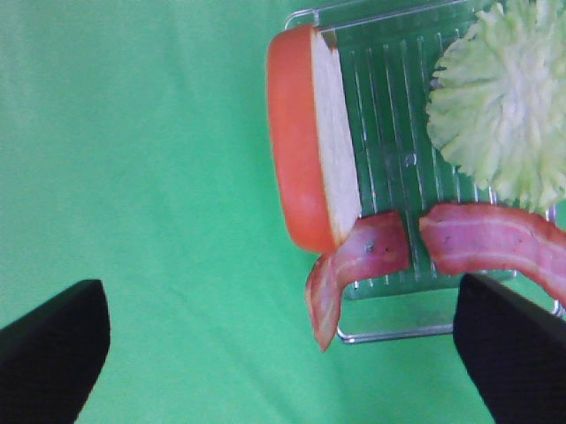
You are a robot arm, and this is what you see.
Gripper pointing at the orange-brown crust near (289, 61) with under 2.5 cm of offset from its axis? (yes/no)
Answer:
No
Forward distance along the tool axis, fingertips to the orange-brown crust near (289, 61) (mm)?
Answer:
73 mm
